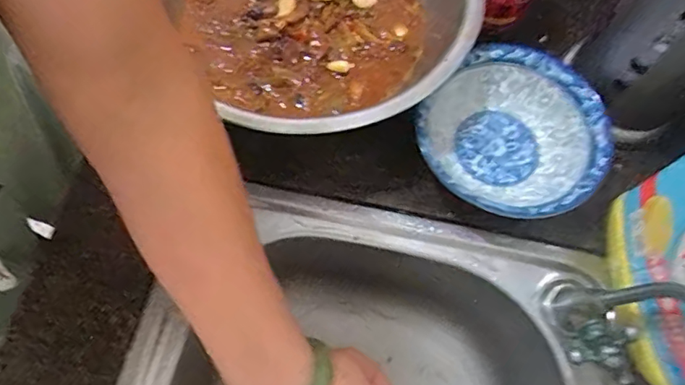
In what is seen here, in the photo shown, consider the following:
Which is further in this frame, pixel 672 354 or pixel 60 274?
pixel 60 274

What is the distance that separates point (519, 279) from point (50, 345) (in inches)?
14.15

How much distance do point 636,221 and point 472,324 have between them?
7.56 inches

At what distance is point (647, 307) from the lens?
1.170 ft

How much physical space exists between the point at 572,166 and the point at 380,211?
0.159m

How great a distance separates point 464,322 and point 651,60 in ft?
0.919

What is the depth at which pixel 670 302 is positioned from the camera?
0.341 meters

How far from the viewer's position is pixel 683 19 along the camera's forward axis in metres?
0.351

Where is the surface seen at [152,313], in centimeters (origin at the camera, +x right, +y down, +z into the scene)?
(-14.2, 9.0, 39.0)

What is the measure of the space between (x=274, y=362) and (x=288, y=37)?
27.2 cm

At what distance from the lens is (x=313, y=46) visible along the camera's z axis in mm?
446

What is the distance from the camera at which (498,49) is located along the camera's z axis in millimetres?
432

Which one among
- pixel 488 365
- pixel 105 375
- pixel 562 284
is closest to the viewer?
pixel 105 375

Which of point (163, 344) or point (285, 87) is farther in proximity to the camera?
point (285, 87)

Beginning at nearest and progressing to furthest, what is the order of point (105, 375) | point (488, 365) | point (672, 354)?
point (672, 354)
point (105, 375)
point (488, 365)

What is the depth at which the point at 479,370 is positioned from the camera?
1.666ft

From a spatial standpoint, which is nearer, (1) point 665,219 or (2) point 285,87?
(1) point 665,219

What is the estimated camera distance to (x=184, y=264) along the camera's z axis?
304 mm

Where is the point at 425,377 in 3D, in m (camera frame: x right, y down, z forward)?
(0.082, 0.181, 0.527)

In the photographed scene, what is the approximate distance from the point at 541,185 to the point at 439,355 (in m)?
0.203

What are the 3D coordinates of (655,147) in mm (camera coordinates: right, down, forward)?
(261, -39, 438)

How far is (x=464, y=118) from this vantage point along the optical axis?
0.452 m

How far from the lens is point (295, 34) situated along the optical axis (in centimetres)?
44.9
